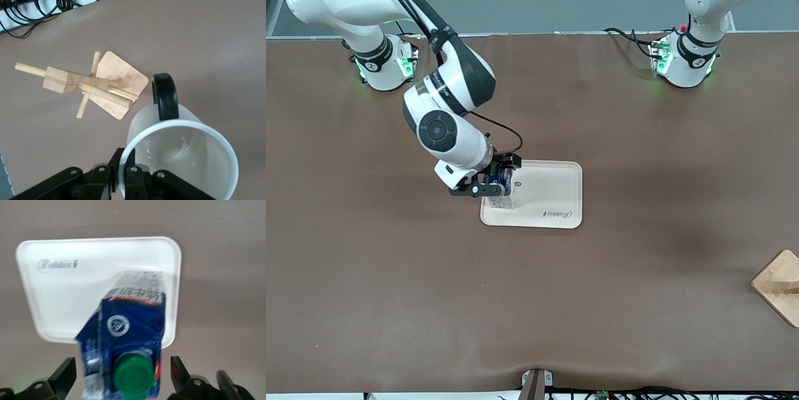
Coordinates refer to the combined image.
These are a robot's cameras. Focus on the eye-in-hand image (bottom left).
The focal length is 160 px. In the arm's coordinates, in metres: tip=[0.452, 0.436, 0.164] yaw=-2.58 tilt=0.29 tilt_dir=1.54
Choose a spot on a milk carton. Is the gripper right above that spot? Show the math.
Milk carton: pixel (125, 346)
Where the gripper would land: (141, 302)
Error right in the picture ~ 0.009 m (measured parallel to the ground, though from here the point appears left of the landing spot)
Error up in the picture ~ 0.041 m (measured parallel to the ground, though from here the point appears below the landing spot)
Picture right, in the arm's axes = (cos(yaw), sin(yaw)) = (cos(-2.58), sin(-2.58)) = (-0.846, -0.533)
Picture up, in the arm's axes = (-sin(yaw), cos(yaw)) = (0.533, -0.846)
Move = error right * picture right + error up * picture up = 0.009 * (-0.846, -0.533) + 0.041 * (0.533, -0.846) = (0.014, -0.039) m
New position = tip + move = (0.452, 0.436) + (0.014, -0.039) = (0.466, 0.397) m
Distance to move = sqrt(0.014**2 + (-0.039)**2) = 0.041 m
Lined up (within 0.02 m)? 0.041 >= 0.02, so no
